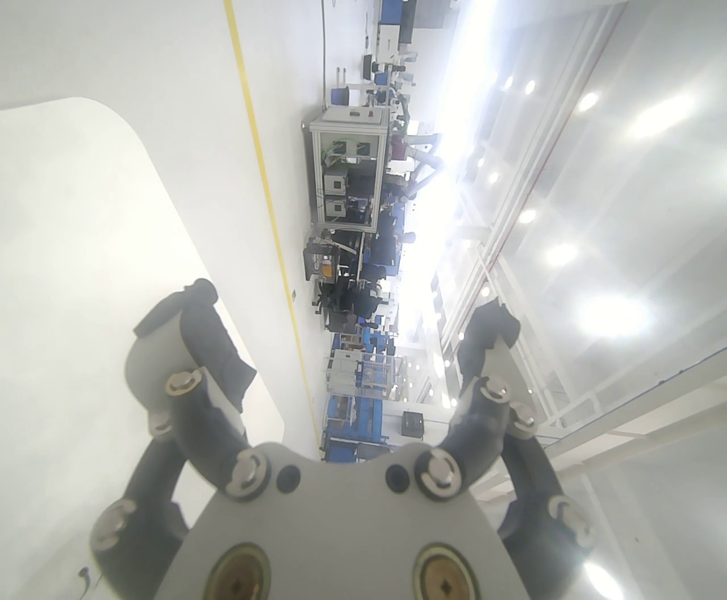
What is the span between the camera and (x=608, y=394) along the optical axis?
13.444ft

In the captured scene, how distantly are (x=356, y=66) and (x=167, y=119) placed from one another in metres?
5.368

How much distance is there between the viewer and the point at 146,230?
0.295 m

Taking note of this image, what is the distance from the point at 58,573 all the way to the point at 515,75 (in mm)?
9023

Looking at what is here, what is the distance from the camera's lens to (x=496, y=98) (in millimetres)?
6298

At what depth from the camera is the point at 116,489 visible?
288 mm

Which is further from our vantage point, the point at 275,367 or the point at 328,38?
the point at 328,38

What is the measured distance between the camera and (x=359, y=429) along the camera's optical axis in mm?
5997

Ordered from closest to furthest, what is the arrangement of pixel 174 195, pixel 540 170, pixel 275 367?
pixel 174 195
pixel 275 367
pixel 540 170

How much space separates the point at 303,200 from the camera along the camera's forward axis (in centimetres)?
283.6

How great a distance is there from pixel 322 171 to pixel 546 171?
5.433 m

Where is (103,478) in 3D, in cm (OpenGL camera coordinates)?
(-26.3, -19.3, -27.0)

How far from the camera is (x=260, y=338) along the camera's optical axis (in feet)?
7.067

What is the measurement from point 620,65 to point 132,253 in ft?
24.310

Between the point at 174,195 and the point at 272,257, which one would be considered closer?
the point at 174,195

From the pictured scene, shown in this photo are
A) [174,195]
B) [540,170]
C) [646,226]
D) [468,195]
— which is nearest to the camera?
[174,195]

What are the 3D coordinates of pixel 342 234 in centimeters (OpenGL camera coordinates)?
(-9.2, 84.5, -337.0)

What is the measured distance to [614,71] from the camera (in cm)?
439.8

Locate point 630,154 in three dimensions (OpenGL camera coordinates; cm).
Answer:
(452.1, 230.2, -408.8)

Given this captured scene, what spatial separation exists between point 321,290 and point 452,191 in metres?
4.690

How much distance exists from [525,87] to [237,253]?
7763 mm

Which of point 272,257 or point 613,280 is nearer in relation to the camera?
point 272,257

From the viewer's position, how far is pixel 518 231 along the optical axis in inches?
238.23
